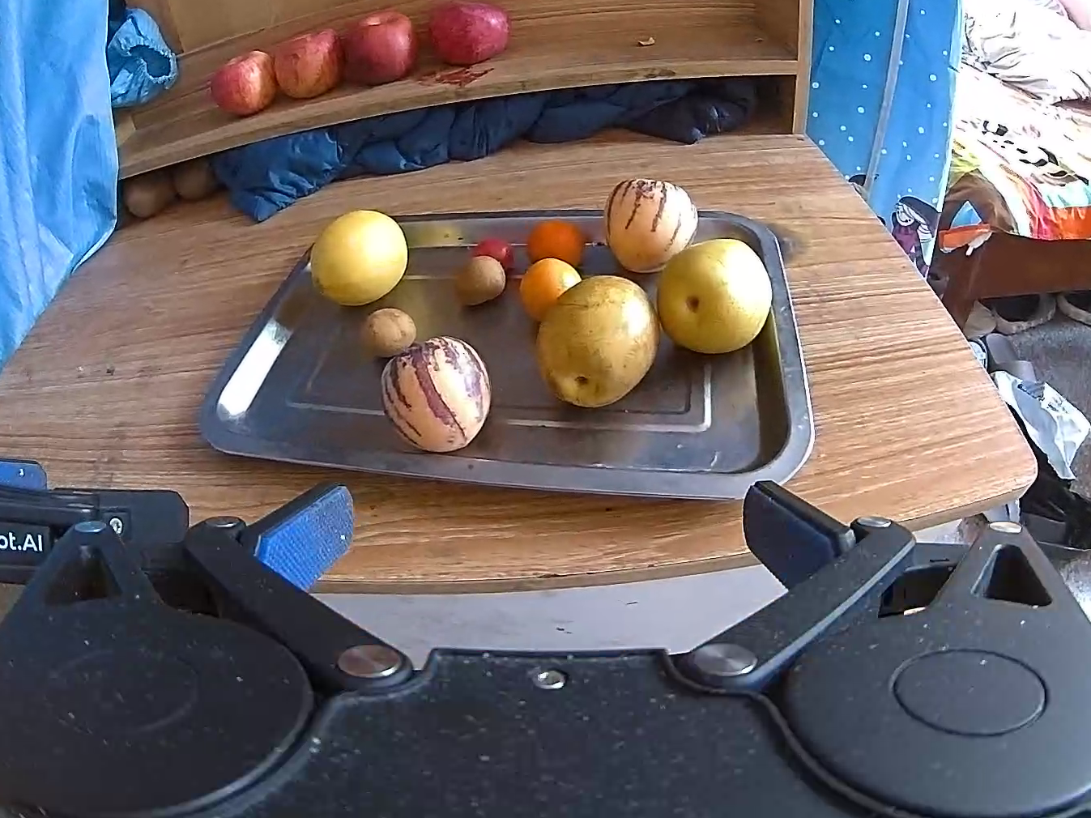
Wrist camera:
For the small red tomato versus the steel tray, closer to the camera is the steel tray.
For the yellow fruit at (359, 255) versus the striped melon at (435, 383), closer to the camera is the striped melon.
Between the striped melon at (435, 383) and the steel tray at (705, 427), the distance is 11.9 cm.
